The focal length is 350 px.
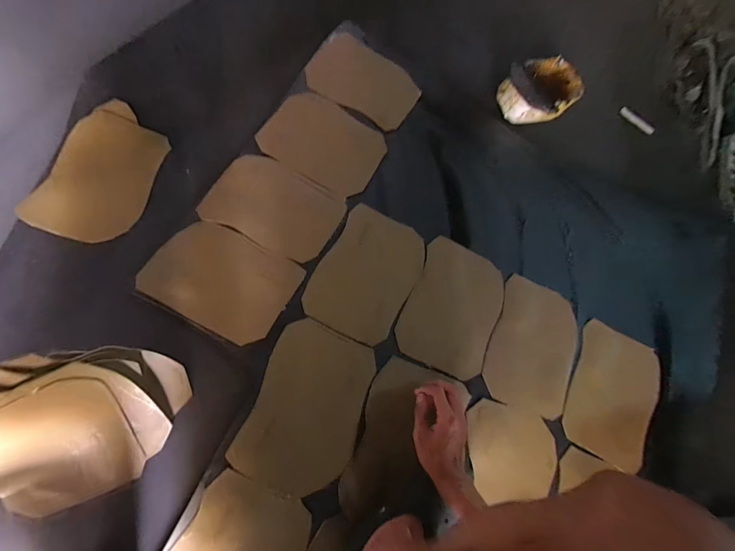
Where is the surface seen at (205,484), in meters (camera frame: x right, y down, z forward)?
(-0.227, 0.293, 0.485)

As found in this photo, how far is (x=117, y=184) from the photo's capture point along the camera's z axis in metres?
0.63

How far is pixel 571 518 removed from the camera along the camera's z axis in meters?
0.27

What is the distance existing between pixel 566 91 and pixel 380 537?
0.97 metres

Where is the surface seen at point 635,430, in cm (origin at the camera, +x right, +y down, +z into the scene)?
(54.2, 31.4, 70.0)

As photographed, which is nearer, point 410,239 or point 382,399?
point 382,399

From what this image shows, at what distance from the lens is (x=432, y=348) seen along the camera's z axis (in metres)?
0.73

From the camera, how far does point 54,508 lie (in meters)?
0.46

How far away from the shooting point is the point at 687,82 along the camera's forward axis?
1199 mm

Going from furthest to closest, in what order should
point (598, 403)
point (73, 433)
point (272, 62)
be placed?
point (272, 62)
point (598, 403)
point (73, 433)

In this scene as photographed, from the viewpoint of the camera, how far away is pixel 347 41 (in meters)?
0.76

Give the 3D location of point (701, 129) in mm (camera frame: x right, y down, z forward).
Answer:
(1030, -451, 1065)

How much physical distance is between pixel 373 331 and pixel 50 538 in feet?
1.70

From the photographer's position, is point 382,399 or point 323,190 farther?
point 323,190

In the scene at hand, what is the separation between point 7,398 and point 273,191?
459 mm

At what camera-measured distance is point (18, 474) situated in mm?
448

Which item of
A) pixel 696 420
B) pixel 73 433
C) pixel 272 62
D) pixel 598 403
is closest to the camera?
pixel 73 433

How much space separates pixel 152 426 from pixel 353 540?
1.115 feet

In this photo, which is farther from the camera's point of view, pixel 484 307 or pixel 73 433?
pixel 484 307

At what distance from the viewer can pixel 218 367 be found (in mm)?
539

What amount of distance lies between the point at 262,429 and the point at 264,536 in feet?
0.48

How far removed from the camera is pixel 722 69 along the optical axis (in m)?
1.12

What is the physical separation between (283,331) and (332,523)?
11.68 inches
